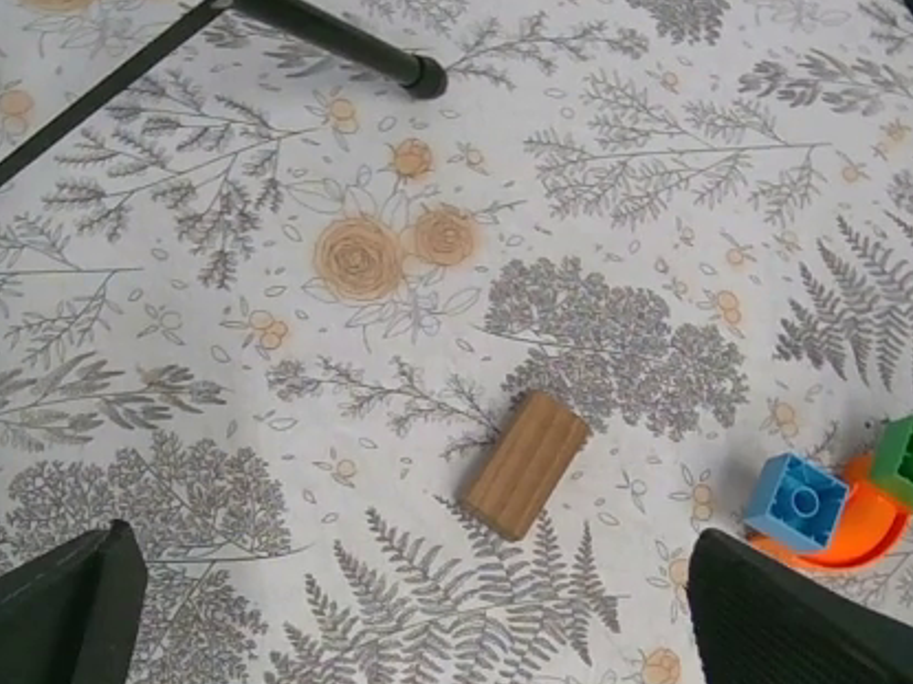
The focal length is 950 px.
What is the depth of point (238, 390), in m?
0.391
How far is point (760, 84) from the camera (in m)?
0.487
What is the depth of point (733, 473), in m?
0.436
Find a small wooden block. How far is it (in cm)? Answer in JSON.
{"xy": [504, 498], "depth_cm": 39.3}
